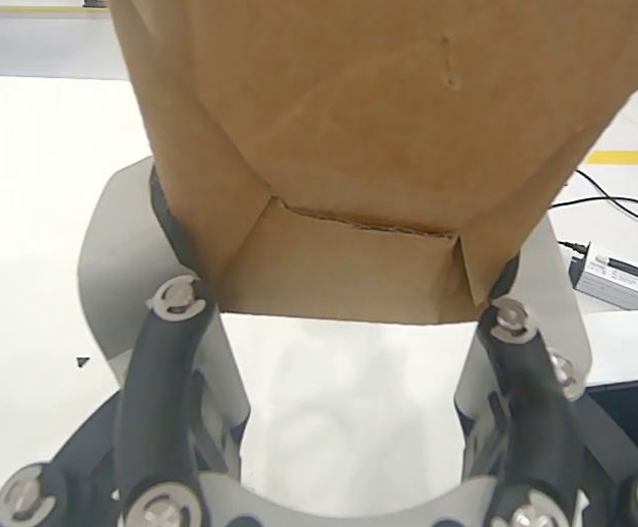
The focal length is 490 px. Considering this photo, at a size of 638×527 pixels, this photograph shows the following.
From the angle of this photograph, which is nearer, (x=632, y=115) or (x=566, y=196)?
(x=566, y=196)

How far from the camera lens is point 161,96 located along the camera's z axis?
2.86 inches

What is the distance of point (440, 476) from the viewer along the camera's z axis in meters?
0.277

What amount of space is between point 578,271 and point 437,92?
1.308 metres

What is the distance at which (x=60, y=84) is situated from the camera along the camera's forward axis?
588mm

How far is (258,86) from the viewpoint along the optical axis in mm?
67

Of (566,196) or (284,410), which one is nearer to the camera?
(284,410)

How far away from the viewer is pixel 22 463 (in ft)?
0.874

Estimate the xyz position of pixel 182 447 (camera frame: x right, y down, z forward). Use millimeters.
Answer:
(-20, 26, 75)

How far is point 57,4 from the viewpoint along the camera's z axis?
2741 mm

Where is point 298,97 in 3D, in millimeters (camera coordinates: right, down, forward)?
(-3, -24, 67)

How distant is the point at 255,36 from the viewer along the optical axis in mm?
61

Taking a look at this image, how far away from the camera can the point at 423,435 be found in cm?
29.4

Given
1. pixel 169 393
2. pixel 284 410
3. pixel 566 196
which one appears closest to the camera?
pixel 169 393

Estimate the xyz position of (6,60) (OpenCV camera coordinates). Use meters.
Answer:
(-1.408, -0.902, 2.117)

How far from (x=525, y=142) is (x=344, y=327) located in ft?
0.933

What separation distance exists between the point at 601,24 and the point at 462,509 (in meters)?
0.066

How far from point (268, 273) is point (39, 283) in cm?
31.6

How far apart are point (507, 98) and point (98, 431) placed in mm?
86

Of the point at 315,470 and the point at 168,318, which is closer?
the point at 168,318

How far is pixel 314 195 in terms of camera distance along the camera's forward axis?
0.276ft

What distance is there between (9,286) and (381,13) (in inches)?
14.71

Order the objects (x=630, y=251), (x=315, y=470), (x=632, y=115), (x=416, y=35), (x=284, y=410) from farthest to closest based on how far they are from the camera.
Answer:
1. (x=632, y=115)
2. (x=630, y=251)
3. (x=284, y=410)
4. (x=315, y=470)
5. (x=416, y=35)
